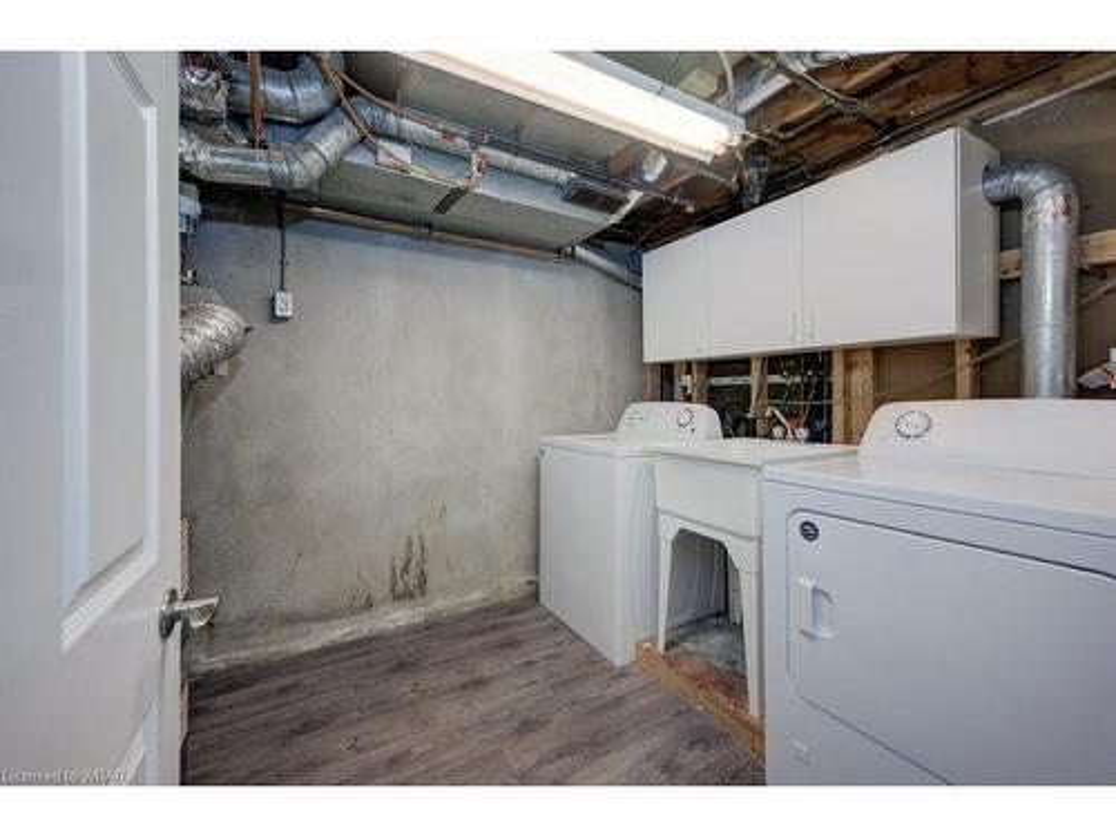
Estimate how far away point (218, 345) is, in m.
1.55
